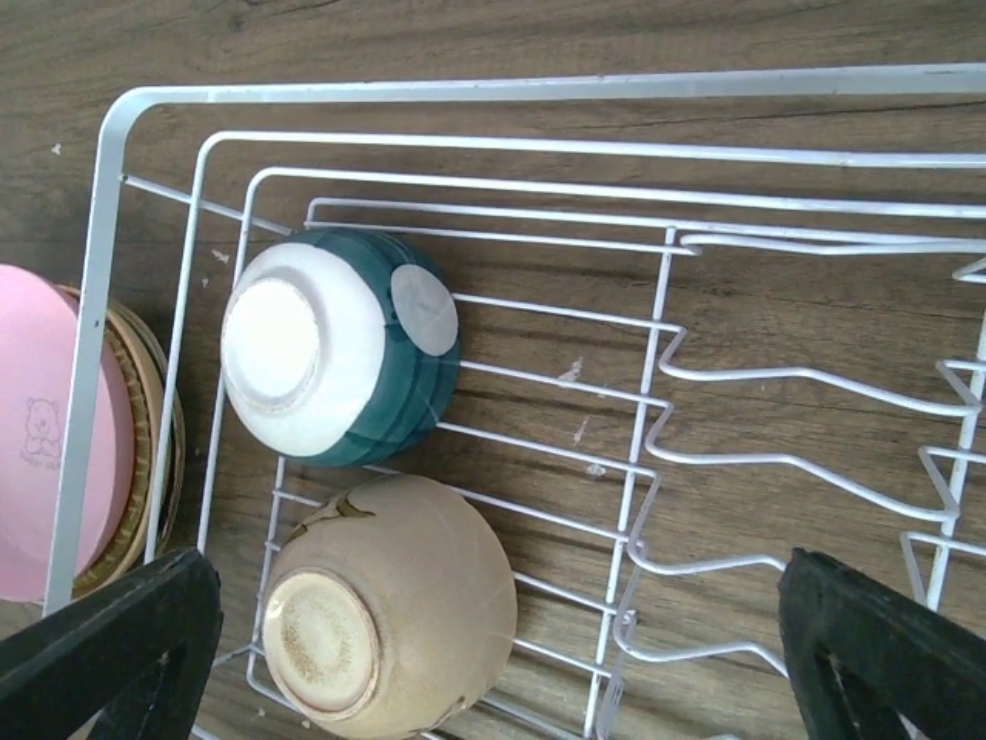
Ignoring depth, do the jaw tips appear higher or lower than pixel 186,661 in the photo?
higher

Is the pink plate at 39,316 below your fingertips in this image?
no

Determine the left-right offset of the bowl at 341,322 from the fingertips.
6.3 centimetres to the left

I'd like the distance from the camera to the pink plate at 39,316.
36.1 centimetres

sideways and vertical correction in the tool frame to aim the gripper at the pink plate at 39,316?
27.9 centimetres to the left, 5.2 centimetres down

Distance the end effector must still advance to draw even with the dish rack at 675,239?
19.3 centimetres

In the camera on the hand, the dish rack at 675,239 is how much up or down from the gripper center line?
1.2 centimetres up

